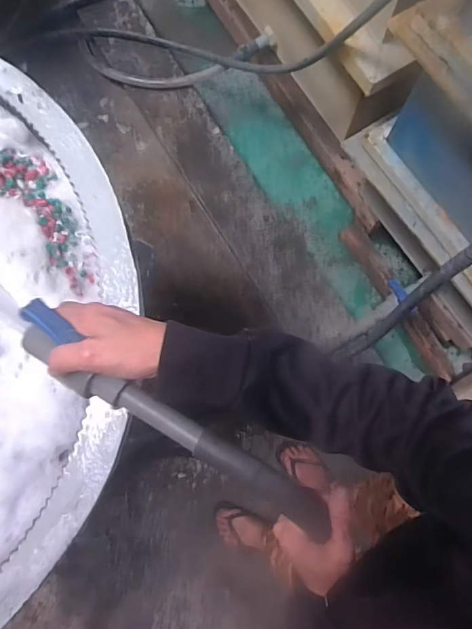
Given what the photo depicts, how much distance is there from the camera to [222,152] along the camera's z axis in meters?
1.507

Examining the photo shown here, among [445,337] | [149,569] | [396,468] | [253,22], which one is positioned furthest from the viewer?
[253,22]

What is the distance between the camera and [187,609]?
1.265m

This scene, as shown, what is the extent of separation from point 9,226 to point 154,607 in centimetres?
116.0

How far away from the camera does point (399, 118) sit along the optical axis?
1121 mm

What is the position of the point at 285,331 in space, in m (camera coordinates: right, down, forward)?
(0.160, 0.054, 1.386)

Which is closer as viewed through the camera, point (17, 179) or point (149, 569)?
point (17, 179)

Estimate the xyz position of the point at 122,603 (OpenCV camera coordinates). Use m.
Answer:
(-0.332, 0.846, 1.246)

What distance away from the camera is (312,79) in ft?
4.830

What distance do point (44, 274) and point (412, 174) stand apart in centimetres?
97.9

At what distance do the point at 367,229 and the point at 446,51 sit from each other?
2.503 ft

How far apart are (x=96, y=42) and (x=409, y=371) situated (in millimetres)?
1722

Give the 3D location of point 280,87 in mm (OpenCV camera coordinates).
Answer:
(171, -872, 1636)

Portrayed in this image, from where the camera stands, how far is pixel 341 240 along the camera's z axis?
1.640 meters

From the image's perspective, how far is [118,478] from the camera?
131.0cm

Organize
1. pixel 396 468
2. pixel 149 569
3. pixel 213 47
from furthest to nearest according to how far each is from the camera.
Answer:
1. pixel 213 47
2. pixel 149 569
3. pixel 396 468

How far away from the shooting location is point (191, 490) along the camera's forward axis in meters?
1.326

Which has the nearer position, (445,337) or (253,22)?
(445,337)

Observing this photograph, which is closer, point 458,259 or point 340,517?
point 340,517

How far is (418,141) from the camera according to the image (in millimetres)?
1111

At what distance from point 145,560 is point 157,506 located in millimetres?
155

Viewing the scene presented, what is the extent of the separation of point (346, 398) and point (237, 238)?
3.899 ft

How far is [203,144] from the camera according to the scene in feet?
4.987
